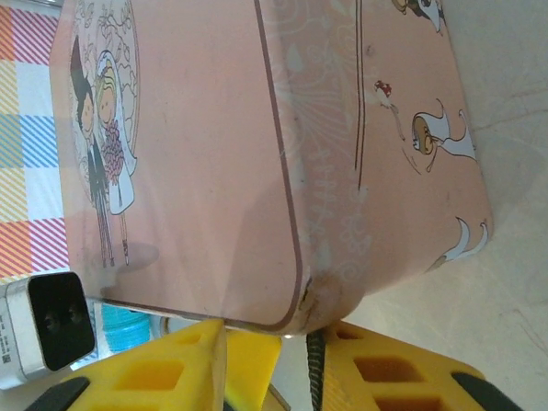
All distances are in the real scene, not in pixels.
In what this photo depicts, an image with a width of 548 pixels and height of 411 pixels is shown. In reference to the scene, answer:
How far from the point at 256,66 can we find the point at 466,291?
108mm

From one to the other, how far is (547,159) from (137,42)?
0.445 ft

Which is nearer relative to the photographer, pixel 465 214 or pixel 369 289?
pixel 369 289

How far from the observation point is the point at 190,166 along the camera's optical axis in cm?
9.8

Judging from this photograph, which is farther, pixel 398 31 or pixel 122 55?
pixel 122 55

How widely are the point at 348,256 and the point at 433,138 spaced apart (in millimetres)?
53

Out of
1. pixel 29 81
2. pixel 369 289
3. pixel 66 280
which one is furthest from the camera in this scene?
pixel 29 81

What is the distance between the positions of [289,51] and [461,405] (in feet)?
0.22

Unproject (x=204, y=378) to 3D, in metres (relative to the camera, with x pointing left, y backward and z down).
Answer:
(0.012, -0.064, 0.031)

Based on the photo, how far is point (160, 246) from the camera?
0.383 feet

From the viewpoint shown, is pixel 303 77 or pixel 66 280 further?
pixel 66 280

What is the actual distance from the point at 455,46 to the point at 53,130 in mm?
661

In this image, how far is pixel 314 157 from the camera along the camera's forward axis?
0.07m

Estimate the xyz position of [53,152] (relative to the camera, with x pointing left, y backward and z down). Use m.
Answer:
(0.382, -0.608, -0.092)

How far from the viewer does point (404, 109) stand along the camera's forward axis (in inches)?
3.74

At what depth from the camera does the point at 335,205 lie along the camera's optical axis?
7.0 centimetres

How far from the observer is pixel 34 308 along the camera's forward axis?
0.473 feet

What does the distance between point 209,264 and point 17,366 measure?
0.350 feet

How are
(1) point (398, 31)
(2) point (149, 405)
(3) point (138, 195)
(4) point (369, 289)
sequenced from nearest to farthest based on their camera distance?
(2) point (149, 405), (4) point (369, 289), (1) point (398, 31), (3) point (138, 195)

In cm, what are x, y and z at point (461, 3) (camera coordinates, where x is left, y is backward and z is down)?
(-6.3, -12.3, -6.9)

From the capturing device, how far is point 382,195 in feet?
0.27

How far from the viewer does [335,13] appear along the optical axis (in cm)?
8.3

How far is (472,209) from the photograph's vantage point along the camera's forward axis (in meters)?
0.11
